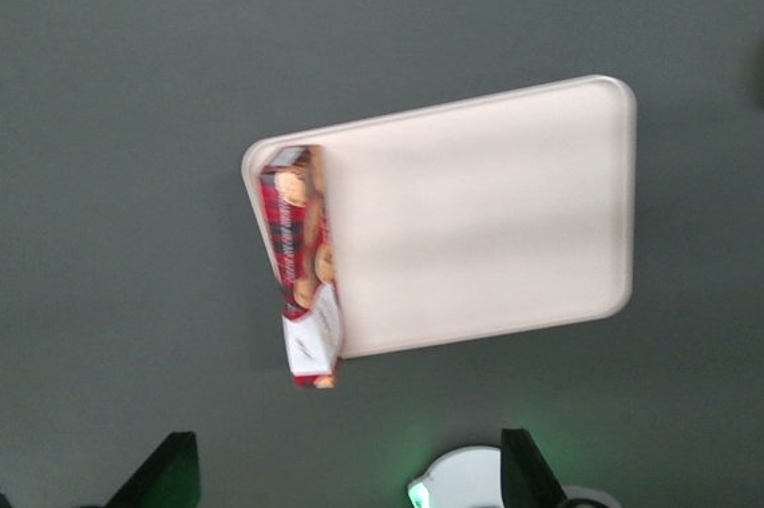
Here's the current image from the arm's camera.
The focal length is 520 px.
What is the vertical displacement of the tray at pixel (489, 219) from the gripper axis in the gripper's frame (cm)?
Up 3.7 cm.
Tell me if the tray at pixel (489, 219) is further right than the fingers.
Yep.
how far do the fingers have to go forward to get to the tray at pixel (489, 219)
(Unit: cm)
38.7 cm.
